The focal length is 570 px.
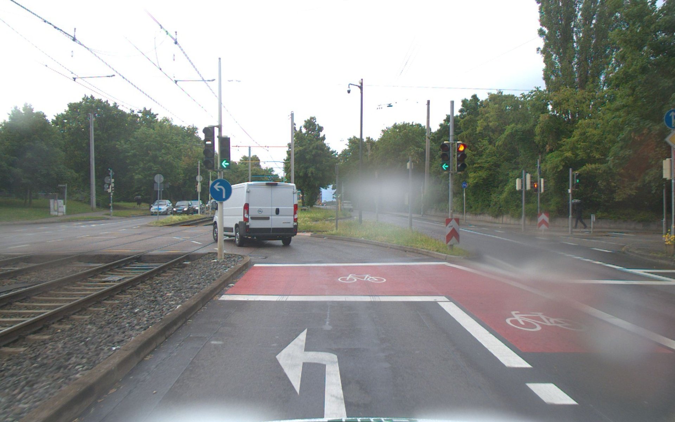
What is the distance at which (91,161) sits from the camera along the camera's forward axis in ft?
223

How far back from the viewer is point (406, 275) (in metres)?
12.3

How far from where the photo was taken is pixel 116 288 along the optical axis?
10.9 metres

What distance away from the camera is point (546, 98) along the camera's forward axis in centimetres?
3890

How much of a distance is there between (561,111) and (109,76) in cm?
3016

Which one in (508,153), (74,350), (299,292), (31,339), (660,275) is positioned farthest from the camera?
(508,153)

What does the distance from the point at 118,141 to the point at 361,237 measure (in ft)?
184

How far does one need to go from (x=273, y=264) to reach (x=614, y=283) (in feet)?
25.6

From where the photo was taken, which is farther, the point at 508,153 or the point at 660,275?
the point at 508,153

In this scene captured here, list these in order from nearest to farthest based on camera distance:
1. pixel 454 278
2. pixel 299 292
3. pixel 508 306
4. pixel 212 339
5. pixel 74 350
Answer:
pixel 74 350, pixel 212 339, pixel 508 306, pixel 299 292, pixel 454 278

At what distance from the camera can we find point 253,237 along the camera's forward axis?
776 inches

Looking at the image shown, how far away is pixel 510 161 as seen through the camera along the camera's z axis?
45367 millimetres

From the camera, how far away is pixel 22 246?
68.8 ft

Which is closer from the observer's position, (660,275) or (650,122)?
(660,275)

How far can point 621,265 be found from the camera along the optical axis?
48.7ft

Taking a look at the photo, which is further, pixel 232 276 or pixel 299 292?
pixel 232 276

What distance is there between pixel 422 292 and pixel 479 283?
67.2 inches

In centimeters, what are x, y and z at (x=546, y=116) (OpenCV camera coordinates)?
(1359, -582, 3791)

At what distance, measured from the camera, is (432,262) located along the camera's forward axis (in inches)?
587

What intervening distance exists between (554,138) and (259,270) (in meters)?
30.0

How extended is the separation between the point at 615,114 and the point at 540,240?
225 inches

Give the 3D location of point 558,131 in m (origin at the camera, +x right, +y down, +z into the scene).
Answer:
(14.80, -4.96, 39.05)

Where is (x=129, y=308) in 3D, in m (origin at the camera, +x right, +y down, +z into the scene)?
(-3.24, 1.46, 8.59)
